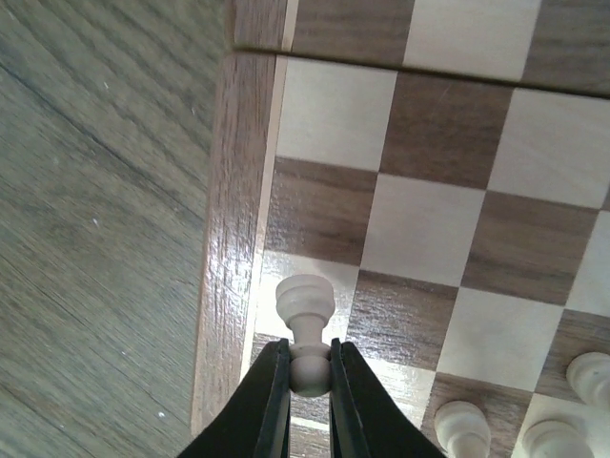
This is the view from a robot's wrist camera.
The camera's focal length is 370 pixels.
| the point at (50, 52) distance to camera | 142mm. |
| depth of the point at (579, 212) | 102mm. |
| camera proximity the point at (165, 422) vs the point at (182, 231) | The point at (182, 231). |
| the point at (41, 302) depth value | 169mm. |
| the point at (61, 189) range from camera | 154mm. |
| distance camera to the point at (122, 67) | 139mm. |
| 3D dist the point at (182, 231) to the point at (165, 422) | 94mm. |
